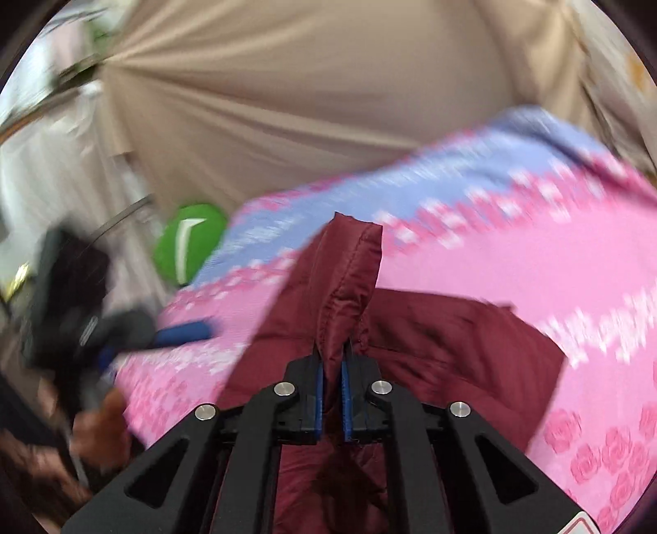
1. I need to know: is the bed cover at (513, 263) nearer the camera than the beige curtain at (329, 103) is?
Yes.
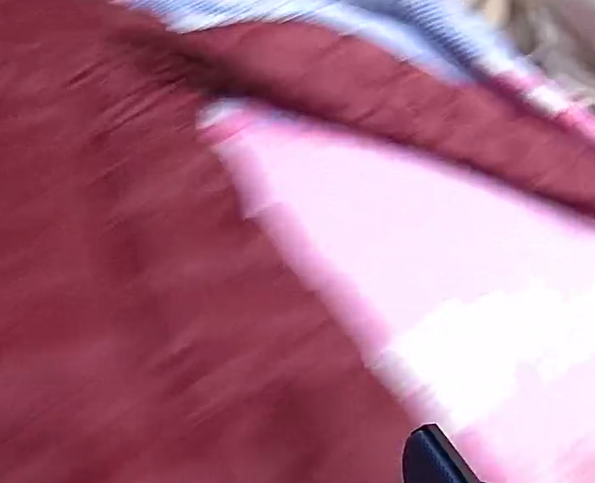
2. I need to know: is the spot at (87, 348) nearer the camera than the pink bedding at (573, 365) is?
Yes.
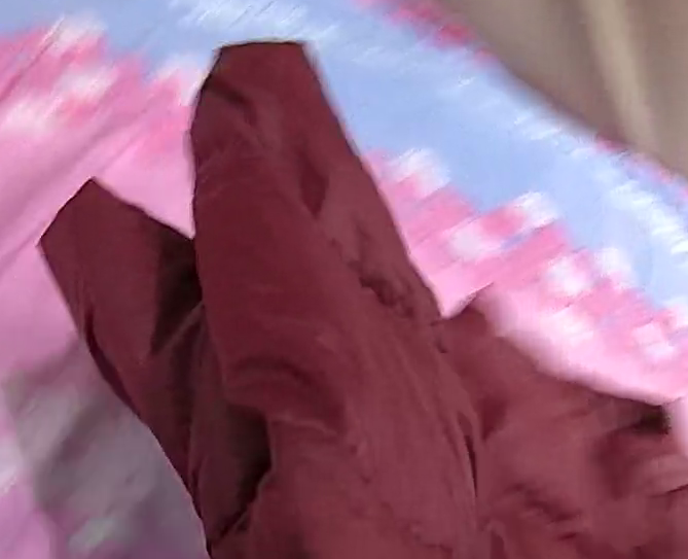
3. I need to know: is the spot at (130, 194) nearer the camera than the spot at (614, 268) is?
Yes.
